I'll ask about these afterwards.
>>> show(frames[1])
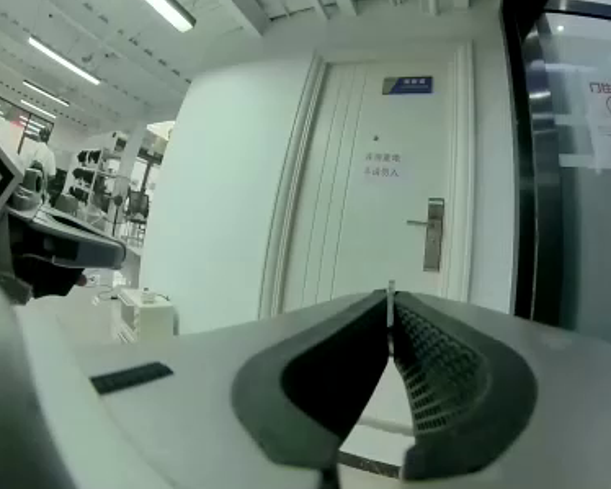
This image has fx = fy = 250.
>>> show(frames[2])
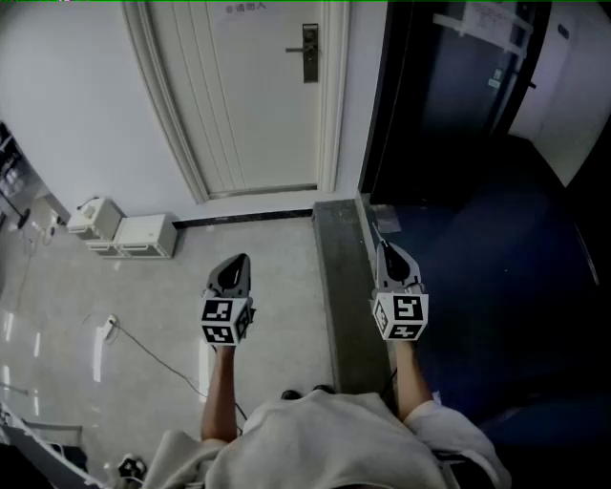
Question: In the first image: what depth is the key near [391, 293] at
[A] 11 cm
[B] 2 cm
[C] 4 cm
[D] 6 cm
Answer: [A]

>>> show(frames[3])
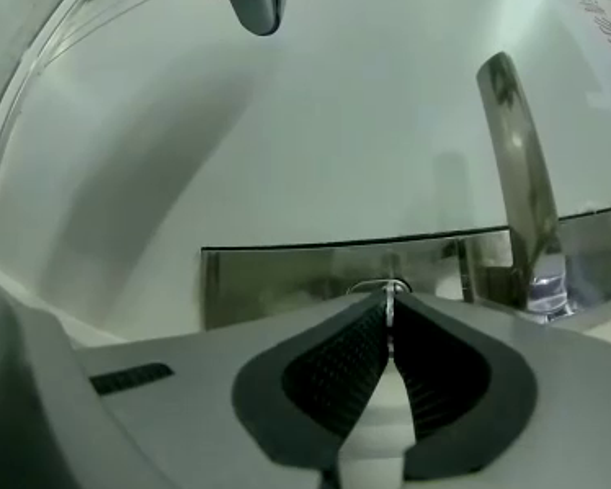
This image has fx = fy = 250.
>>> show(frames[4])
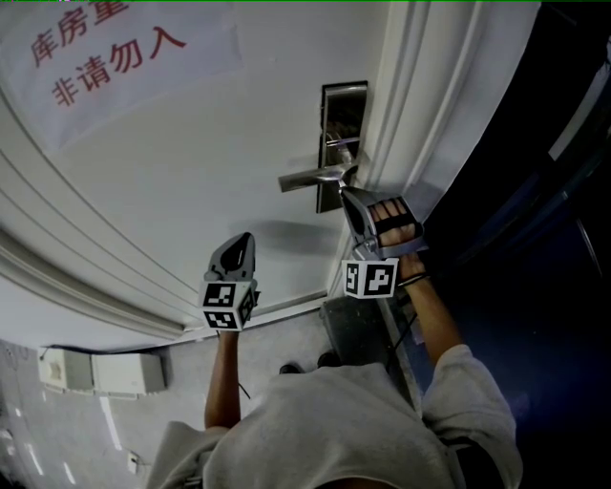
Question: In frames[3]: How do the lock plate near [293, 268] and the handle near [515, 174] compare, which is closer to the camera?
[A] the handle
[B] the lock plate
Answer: [A]

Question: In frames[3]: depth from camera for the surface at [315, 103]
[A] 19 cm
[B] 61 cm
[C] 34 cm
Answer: [A]

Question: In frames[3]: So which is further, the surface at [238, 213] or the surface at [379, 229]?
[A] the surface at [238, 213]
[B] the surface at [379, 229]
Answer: [A]

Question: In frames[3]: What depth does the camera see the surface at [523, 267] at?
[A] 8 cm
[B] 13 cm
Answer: [A]

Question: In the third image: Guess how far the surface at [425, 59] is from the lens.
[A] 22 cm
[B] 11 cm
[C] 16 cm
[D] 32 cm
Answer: [C]

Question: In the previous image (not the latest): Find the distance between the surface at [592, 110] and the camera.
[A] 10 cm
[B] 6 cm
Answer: [A]

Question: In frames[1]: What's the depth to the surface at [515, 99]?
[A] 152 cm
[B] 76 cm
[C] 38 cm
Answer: [B]

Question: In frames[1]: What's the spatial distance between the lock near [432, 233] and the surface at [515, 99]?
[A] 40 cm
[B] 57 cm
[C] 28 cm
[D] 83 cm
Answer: [D]

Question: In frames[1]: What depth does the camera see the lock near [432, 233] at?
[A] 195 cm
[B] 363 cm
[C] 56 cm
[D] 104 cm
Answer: [D]

